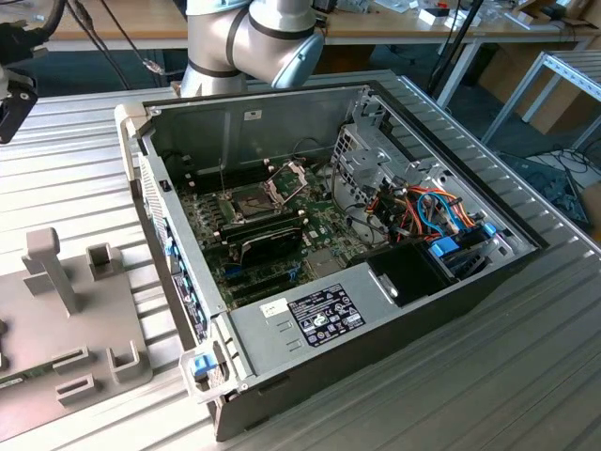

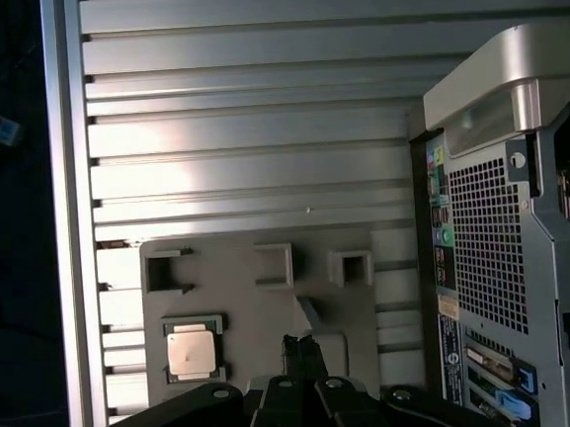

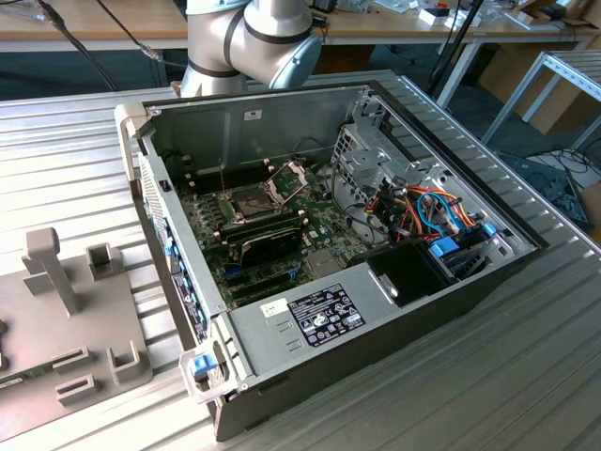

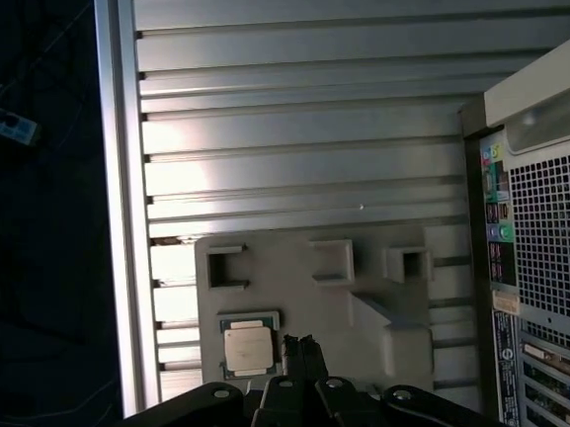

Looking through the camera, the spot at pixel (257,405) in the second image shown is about 10.9 cm away.
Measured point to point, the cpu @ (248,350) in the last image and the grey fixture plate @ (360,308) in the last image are 10.6 cm apart.
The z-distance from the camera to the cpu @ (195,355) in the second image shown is 34.5 cm.
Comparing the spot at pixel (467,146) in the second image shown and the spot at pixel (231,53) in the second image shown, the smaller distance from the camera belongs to the spot at pixel (467,146) in the second image shown.
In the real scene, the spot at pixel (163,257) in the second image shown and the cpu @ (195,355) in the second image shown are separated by 9.3 cm, point to point.
